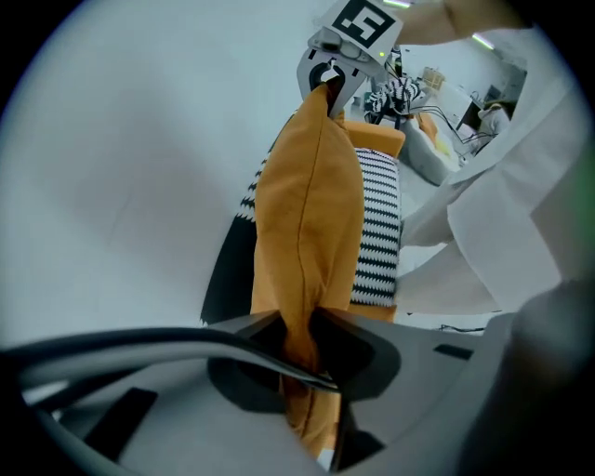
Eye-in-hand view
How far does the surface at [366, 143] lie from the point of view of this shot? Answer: Roughly 76.1 cm from the viewpoint.
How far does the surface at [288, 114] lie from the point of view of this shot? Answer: Roughly 59.5 cm from the viewpoint.
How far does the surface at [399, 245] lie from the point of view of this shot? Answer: Roughly 60.4 cm from the viewpoint.
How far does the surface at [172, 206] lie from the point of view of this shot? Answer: Roughly 23.5 cm from the viewpoint.
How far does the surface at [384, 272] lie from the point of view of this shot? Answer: Roughly 56.5 cm from the viewpoint.
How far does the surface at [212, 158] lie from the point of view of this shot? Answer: Roughly 29.9 cm from the viewpoint.
